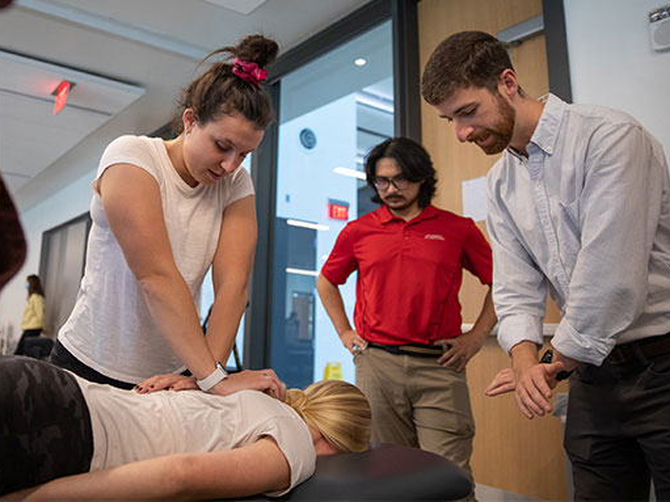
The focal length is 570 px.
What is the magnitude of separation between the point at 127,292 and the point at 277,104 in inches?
118

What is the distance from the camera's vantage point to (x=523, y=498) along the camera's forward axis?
2.21 m

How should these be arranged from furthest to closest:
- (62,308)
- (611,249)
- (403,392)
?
(62,308)
(403,392)
(611,249)

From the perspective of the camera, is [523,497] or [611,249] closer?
[611,249]

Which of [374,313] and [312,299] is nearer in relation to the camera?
[374,313]

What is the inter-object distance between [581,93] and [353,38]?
1.71 metres

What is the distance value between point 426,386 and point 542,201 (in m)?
0.78

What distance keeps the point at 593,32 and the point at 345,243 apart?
3.89 feet

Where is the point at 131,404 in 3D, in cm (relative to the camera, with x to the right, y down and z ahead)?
(-39, 30, 109)

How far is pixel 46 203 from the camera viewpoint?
8304 millimetres

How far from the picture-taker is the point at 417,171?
82.6 inches

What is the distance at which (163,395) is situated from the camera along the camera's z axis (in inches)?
45.5

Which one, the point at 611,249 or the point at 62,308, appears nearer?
the point at 611,249

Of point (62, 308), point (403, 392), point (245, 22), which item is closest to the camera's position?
point (403, 392)

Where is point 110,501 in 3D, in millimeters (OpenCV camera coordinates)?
(-351, 391, 882)

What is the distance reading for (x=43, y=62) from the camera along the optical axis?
4002mm

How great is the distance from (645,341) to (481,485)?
1357mm

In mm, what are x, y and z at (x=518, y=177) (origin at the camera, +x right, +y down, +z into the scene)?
(472, -189, 1495)

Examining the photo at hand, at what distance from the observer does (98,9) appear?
3422 mm

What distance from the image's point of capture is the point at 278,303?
13.3 ft

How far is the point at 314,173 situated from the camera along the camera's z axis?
14.5 ft

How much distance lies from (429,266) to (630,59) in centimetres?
98

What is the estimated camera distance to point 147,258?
123 centimetres
